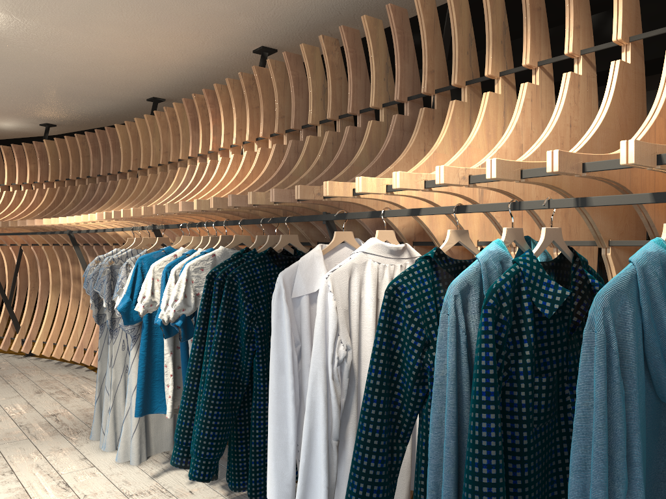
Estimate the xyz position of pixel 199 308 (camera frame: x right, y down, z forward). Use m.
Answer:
(-0.58, 0.30, 2.53)

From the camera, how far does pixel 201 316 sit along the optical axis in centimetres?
251

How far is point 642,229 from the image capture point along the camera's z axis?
2.16 m

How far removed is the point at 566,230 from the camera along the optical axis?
2.17 metres

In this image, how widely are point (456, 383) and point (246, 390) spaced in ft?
4.25

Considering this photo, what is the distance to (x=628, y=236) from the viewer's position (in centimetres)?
209

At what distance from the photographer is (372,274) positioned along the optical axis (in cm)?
204

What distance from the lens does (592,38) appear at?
2291mm

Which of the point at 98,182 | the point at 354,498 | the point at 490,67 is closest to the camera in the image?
the point at 354,498

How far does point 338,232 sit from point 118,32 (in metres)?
2.68

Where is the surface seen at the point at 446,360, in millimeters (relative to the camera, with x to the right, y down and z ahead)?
(298, 318, 1517)

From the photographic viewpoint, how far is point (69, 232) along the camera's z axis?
514 cm

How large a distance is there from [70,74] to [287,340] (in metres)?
3.98

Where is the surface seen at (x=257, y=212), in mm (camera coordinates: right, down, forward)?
(-421, -154, 3233)

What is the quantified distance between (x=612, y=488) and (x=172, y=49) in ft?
13.5

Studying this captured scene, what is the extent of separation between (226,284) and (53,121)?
5.53 metres

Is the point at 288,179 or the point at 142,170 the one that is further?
the point at 142,170

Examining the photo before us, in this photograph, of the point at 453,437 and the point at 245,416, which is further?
the point at 245,416

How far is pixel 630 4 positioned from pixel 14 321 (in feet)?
22.3

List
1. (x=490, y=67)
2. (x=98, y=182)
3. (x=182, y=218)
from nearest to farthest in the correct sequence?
(x=490, y=67), (x=182, y=218), (x=98, y=182)

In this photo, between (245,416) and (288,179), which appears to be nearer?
(245,416)

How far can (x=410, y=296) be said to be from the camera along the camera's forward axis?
1.67 m

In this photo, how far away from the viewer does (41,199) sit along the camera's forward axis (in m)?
6.71
